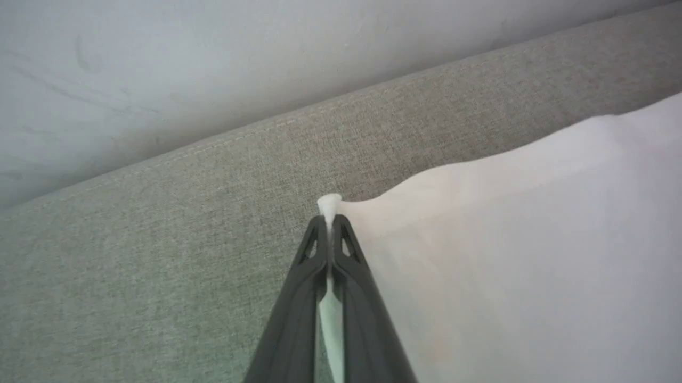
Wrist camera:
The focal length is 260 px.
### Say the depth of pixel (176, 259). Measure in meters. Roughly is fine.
Approximately 0.13 m

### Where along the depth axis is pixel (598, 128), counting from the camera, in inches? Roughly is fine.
Approximately 5 in

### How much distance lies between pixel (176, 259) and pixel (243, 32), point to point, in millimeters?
Approximately 158 mm

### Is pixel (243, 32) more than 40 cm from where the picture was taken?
No

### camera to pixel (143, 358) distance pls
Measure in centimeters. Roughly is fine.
Approximately 11 cm

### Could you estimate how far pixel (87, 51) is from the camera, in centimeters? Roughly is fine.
Approximately 17 cm

